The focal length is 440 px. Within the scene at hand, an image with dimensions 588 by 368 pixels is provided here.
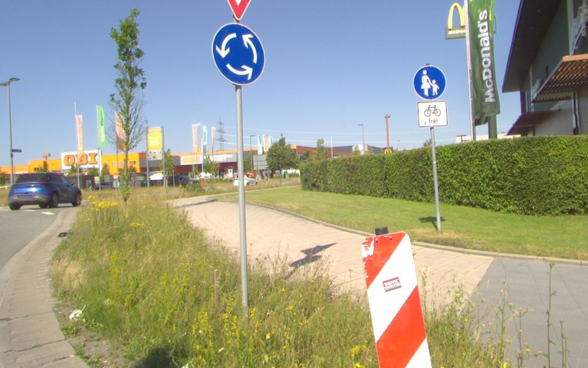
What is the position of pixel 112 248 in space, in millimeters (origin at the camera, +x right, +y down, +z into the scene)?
(-3160, 1068, 7861)

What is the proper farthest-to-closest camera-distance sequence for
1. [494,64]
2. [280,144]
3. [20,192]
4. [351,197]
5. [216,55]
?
[280,144] > [494,64] > [20,192] > [351,197] > [216,55]

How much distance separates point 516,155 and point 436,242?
157 inches

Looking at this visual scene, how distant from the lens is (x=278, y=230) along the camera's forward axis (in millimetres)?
9593

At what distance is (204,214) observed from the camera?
45.5 ft

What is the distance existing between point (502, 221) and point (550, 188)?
132cm

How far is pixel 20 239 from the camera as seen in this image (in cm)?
979

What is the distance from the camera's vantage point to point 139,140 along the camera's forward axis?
14280mm

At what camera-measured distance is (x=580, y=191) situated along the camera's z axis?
9.09 meters

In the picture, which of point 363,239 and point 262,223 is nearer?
point 363,239

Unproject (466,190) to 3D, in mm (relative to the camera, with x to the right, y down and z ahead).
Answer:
(4555, 156, 11569)

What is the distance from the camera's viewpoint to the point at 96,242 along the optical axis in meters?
7.98

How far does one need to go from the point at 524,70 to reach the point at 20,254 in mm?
40498

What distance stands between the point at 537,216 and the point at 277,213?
6.59 meters

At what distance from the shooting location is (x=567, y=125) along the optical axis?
865 inches

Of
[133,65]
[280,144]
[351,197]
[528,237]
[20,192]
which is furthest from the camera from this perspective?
[280,144]

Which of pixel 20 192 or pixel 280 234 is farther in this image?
pixel 20 192

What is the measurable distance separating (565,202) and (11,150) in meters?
28.3

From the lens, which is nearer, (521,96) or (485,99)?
(485,99)

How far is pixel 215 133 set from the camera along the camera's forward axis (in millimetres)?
76668

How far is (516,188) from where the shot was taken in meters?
9.98

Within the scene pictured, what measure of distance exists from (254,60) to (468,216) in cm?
762

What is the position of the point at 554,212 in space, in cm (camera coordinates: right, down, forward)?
(562, 58, 941)
